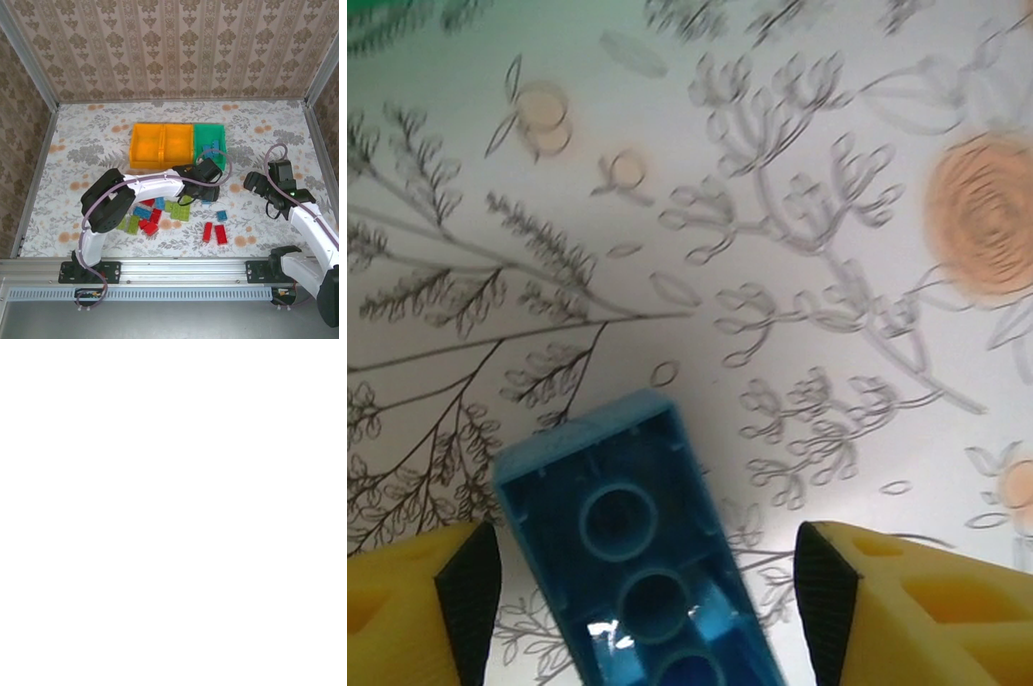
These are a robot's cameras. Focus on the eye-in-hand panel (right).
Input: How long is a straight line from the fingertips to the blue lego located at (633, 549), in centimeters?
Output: Approximately 0.3 cm.
